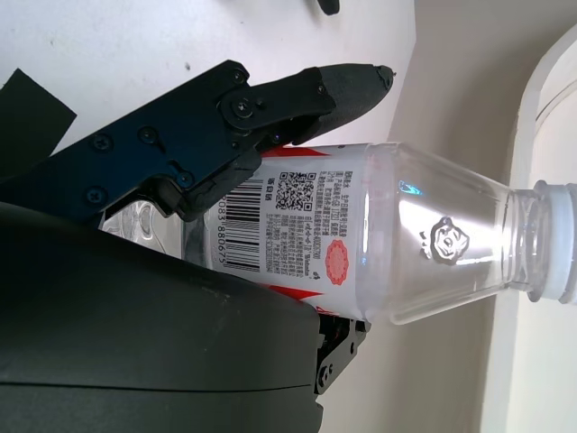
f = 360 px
The camera is separated from the surface at (251, 41) by 280 millimeters.
Seen from the camera, the surface at (259, 74) lies at a depth of 300 millimeters.
From the lens, the surface at (471, 50) is about 872 millimeters away.
The picture puts the surface at (408, 411) at a depth of 681 millimeters.
From the lens, the surface at (168, 69) is about 213 millimeters away.
Measured point to point, the surface at (471, 50) and the surface at (164, 123) are 1003 millimeters apart.
